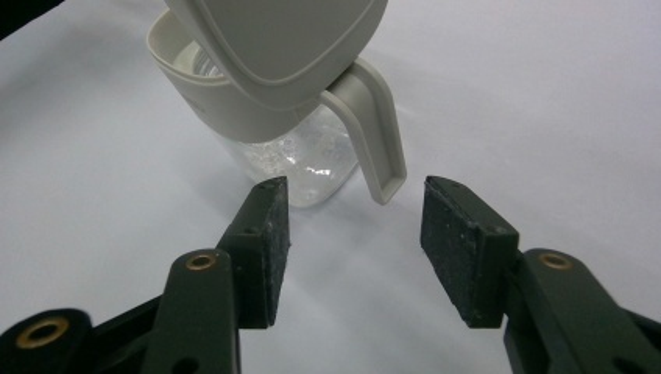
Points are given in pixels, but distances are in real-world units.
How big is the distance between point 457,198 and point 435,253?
0.056 feet

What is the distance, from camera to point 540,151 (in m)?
0.188

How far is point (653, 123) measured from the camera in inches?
7.10

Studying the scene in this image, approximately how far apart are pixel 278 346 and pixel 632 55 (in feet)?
0.875

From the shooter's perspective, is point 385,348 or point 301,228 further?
point 301,228

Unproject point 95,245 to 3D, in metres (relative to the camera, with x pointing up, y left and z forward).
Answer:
(-0.040, 0.161, 0.231)

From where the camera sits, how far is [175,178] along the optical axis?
0.805ft

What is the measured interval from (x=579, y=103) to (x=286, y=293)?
20.1cm

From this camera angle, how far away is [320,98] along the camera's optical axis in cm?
12.3

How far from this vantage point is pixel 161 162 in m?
0.258

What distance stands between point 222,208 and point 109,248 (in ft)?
0.273

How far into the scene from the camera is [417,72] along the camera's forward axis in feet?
0.794

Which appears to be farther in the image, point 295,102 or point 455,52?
point 455,52

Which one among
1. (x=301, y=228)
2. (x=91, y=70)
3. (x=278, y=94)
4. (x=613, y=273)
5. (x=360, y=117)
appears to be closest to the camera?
(x=278, y=94)

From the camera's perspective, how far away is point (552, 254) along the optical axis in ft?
0.233

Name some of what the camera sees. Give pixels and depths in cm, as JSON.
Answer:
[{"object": "jar", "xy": [289, 148], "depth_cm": 23.1}]

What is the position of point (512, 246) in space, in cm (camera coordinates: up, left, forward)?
(-1.3, -3.9, 7.2)

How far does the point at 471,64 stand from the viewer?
0.766 feet
